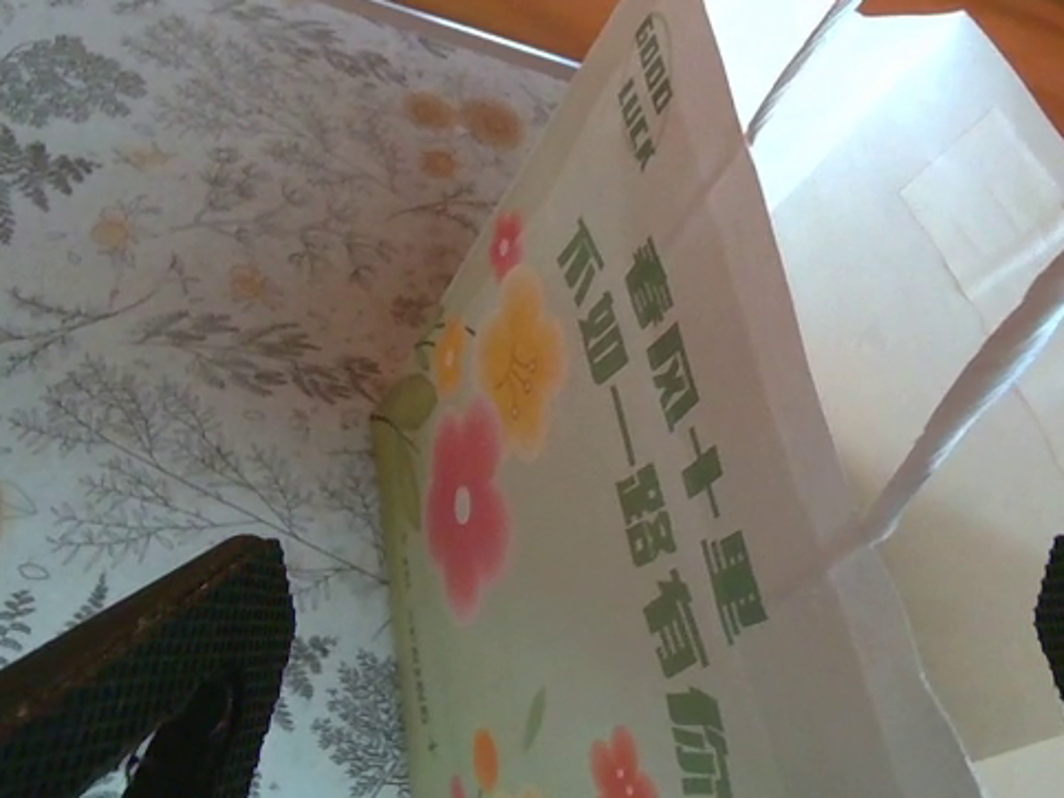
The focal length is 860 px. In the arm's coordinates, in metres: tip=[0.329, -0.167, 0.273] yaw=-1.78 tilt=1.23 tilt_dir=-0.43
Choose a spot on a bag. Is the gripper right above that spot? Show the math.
Bag: at (657, 435)
Spot straight below the gripper: below the picture
Offset right in the picture ≈ 0.035 m
Offset up in the picture ≈ 0.058 m
Picture right, in the arm's axes = (cos(yaw), sin(yaw)) = (cos(-1.78), sin(-1.78)) = (-0.208, -0.978)
Picture up, in the arm's axes = (-sin(yaw), cos(yaw)) = (0.978, -0.208)
Move = offset right × picture right + offset up × picture up = 0.035 × (-0.208, -0.978) + 0.058 × (0.978, -0.208) = (0.049, -0.046) m
Goal = tip + move = (0.329, -0.167) + (0.049, -0.046) = (0.378, -0.213) m
Length of the move = √(0.049² + (-0.046)²) = 0.067 m
Lined up (within 0.02 m)? 0.067 ≥ 0.02, so no
